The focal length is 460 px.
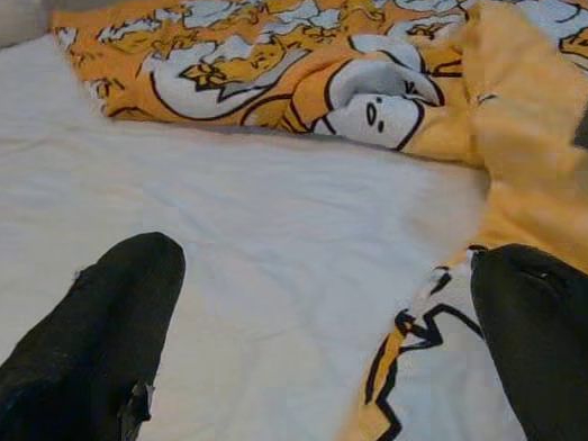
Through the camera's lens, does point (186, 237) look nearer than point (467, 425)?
No

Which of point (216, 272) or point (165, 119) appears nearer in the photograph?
point (216, 272)

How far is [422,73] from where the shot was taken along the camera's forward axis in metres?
0.468

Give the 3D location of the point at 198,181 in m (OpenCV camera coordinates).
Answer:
(-0.098, -0.039, 0.466)

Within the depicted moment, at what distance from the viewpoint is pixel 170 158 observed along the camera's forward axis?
0.507m

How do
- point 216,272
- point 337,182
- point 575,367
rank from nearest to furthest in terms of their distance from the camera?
point 575,367, point 216,272, point 337,182

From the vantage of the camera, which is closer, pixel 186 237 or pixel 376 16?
pixel 186 237

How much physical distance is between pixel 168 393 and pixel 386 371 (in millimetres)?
137

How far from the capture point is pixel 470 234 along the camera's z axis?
0.348 metres

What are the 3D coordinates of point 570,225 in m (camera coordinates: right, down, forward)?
(0.176, 0.003, 0.291)

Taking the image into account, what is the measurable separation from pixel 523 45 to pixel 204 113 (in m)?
0.330

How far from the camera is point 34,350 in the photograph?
0.201 ft

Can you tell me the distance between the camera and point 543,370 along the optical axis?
0.076 m

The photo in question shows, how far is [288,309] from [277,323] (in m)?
0.013

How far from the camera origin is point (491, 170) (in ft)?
1.150

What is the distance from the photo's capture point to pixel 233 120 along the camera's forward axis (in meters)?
0.515

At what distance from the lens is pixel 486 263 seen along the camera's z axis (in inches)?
3.75

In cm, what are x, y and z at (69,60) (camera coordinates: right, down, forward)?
(-39.7, -28.3, 80.2)

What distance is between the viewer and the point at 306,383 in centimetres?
28.3

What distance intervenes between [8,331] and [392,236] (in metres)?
0.306

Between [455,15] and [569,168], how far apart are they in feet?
1.753

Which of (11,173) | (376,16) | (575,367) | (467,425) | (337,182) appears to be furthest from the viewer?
(376,16)

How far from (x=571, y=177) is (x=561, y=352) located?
26.8 centimetres
